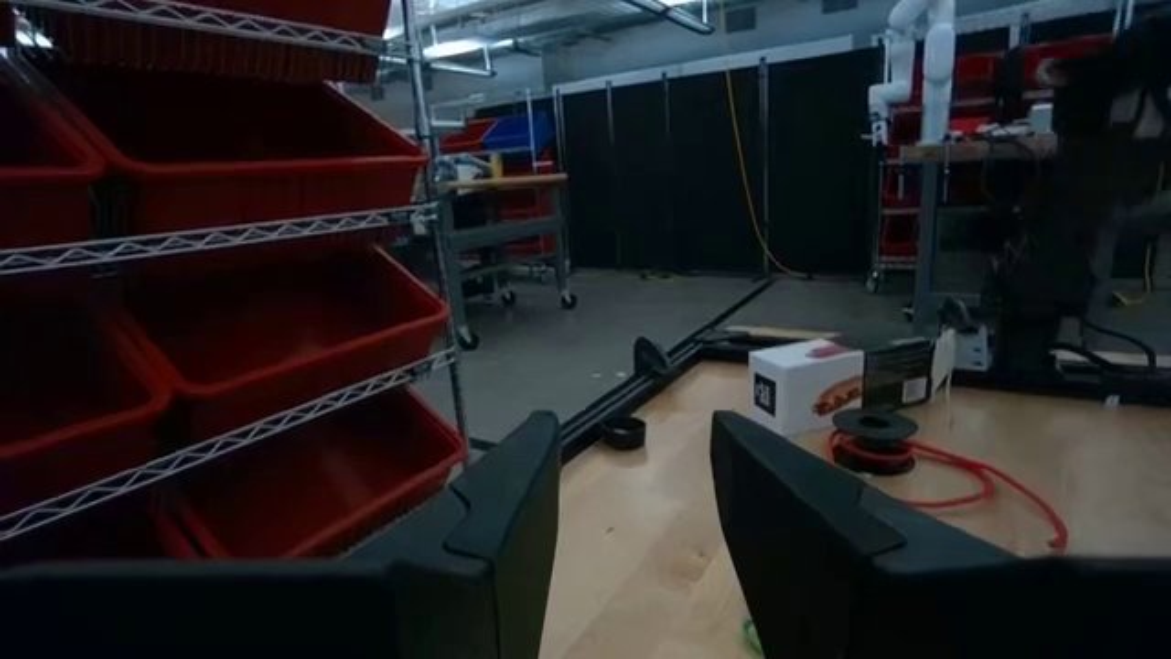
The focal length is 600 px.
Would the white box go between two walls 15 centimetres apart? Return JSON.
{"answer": true}
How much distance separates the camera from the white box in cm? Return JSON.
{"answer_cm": 55.4}
